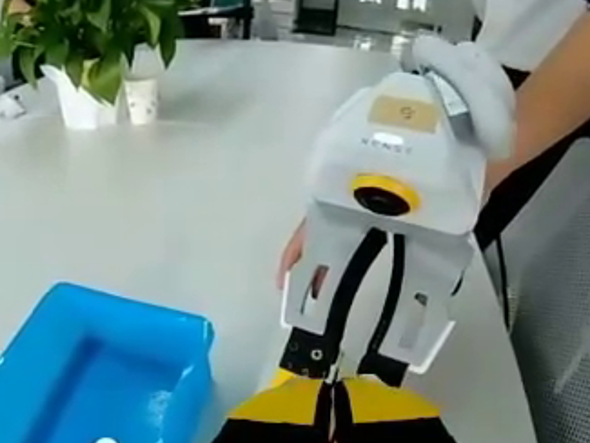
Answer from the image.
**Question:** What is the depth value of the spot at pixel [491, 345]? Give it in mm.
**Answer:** About 266mm.

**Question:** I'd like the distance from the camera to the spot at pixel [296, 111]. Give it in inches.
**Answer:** About 28.5in.

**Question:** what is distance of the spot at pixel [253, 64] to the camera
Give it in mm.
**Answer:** About 1122mm.

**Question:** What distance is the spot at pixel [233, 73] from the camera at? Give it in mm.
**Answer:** About 1007mm.

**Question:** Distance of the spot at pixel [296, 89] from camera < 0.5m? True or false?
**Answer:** False.

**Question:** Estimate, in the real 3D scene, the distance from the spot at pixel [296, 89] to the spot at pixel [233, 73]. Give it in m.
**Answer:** About 0.240m.

